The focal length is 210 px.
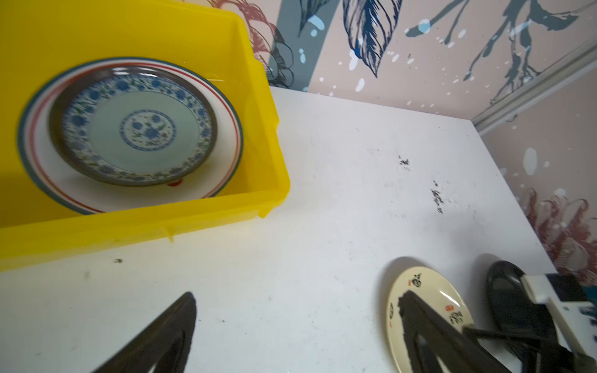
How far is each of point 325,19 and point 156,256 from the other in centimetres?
37.6

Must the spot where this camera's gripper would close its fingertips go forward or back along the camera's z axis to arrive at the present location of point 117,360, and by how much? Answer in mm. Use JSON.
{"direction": "back", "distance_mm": 34}

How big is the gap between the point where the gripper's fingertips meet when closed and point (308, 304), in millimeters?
180

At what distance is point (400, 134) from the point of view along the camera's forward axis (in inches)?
18.01

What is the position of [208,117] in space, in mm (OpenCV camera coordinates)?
(-114, -78, 270)

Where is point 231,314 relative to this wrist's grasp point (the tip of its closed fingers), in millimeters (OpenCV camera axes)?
(-68, 79, 126)

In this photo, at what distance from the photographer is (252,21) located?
30.5 cm

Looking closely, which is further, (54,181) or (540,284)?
(540,284)

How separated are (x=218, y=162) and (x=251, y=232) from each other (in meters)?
0.090

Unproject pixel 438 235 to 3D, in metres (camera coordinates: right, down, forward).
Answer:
(0.252, 0.089, 0.374)

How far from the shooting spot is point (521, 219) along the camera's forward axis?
1.603 ft

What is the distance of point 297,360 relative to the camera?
22.5 centimetres

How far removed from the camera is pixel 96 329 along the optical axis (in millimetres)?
182

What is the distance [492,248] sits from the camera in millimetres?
410

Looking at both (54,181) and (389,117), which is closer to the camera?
(54,181)

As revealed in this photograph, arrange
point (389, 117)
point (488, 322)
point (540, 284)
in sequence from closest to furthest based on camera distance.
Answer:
1. point (540, 284)
2. point (488, 322)
3. point (389, 117)

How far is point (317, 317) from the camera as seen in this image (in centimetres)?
24.8

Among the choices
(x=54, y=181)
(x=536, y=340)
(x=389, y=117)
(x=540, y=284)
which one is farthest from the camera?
(x=389, y=117)

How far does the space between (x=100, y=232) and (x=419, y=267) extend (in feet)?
1.225

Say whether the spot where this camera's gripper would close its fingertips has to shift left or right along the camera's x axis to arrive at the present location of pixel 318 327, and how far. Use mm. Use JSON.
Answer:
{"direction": "right", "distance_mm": 26}

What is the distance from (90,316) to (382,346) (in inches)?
12.15

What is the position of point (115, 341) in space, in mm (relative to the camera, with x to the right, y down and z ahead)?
(-158, 130, 183)

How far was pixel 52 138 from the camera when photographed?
0.195 meters

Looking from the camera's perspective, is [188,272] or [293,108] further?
[293,108]

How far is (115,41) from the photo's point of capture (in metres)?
0.242

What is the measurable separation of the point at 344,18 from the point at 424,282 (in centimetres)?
39.9

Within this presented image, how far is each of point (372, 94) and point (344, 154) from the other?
0.189 metres
